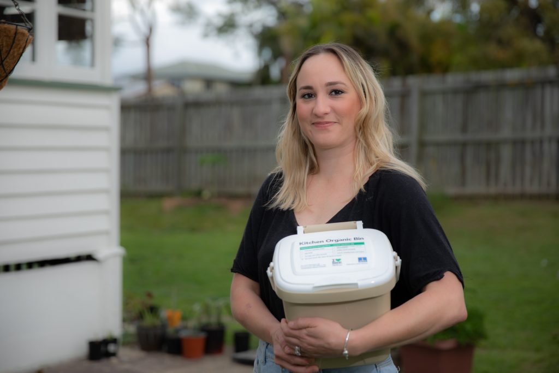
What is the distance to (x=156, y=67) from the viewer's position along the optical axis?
48.3 meters

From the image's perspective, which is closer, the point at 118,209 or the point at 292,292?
the point at 292,292

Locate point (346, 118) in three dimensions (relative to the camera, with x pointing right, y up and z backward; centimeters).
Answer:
(20, 20, -189)

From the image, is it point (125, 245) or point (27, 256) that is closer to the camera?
point (27, 256)

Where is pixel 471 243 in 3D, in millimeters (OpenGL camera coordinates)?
(2386, -706, -7957)

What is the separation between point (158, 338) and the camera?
15.6 feet

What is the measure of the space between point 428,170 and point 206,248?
366cm

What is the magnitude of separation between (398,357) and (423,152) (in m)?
6.18

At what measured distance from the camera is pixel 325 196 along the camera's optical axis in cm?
193

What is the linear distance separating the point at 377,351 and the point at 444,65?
1840 centimetres

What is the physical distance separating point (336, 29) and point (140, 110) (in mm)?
6251

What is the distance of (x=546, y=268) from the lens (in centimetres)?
654

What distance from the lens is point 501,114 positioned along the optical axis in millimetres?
9328

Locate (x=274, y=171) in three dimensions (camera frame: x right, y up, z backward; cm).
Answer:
(-2, 5, -219)

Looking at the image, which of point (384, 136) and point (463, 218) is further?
point (463, 218)

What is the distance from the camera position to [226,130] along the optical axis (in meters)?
12.1

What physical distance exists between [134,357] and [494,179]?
21.5 ft

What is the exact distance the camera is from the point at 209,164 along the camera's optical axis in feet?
40.1

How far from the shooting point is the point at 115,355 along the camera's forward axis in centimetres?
460

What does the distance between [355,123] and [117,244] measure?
11.0 ft

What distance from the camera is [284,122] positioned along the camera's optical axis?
7.22 feet

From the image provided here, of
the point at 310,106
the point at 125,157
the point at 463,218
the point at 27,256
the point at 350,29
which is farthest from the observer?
the point at 350,29

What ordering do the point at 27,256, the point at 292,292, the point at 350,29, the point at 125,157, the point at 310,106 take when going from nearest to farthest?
the point at 292,292
the point at 310,106
the point at 27,256
the point at 125,157
the point at 350,29
